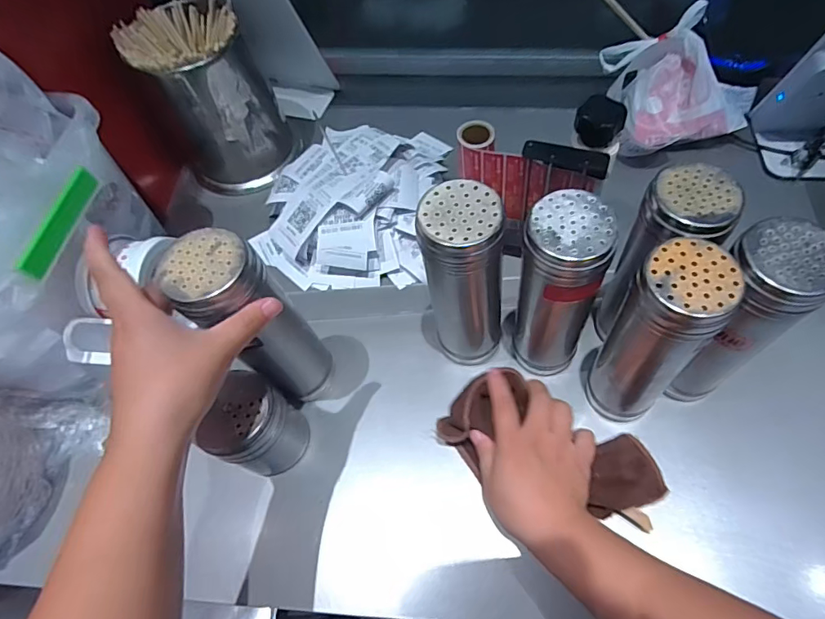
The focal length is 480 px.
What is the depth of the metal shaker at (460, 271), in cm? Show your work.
Edges: (460, 178), (460, 363)
True size ≈ 16.1 cm
Size in the image = 363 − 178 = 185 px
Depth = focal length × true size ÷ size in the image = 480 × 16.1 ÷ 185 = 41.8 cm
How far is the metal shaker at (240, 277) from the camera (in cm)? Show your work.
Edges: (168, 247), (332, 370)
True size ≈ 16.9 cm
Size in the image = √((332 − 168)² + (370 − 247)²) = 205 px
Depth = focal length × true size ÷ size in the image = 480 × 16.9 ÷ 205 = 39.6 cm
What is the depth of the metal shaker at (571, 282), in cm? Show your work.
Edges: (579, 189), (543, 375)
True size ≈ 15.9 cm
Size in the image = √((579 − 543)² + (375 − 189)²) = 189 px
Depth = focal length × true size ÷ size in the image = 480 × 15.9 ÷ 189 = 40.4 cm
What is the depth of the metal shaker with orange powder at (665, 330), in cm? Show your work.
Edges: (715, 243), (610, 419)
True size ≈ 16.4 cm
Size in the image = √((715 − 610)² + (419 − 243)²) = 205 px
Depth = focal length × true size ÷ size in the image = 480 × 16.4 ÷ 205 = 38.4 cm
